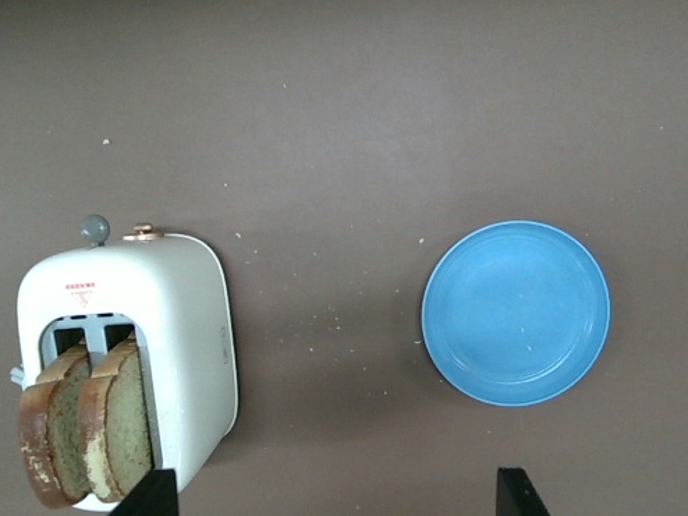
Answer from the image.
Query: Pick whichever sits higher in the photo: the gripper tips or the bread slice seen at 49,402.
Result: the bread slice seen at 49,402
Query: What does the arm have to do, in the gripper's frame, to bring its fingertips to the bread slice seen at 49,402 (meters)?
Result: 0.220 left / 0.047 down / 0.212 forward
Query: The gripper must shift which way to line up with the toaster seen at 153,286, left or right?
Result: left
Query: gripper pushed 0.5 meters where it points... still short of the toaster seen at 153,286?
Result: no
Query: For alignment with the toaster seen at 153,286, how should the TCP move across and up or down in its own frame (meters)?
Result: 0.164 left / 0.030 up
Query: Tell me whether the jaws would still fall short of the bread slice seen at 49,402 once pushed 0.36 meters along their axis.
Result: no
